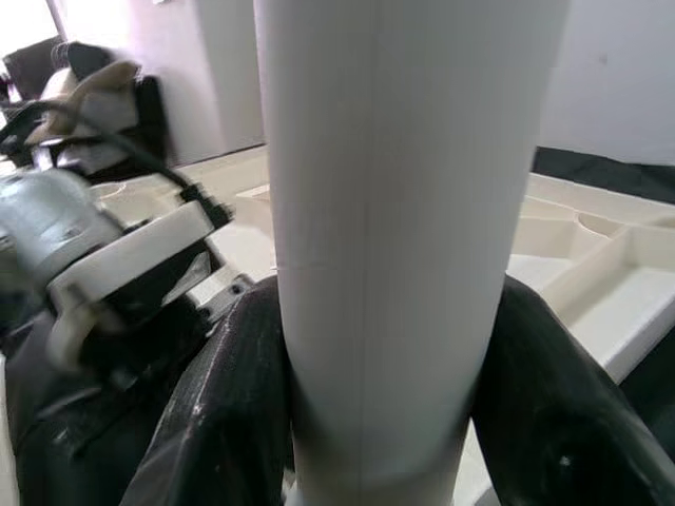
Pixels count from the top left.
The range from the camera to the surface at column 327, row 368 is 6.2 cm.
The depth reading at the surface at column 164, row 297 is 14.8 cm.
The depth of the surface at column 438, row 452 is 7.0 cm.
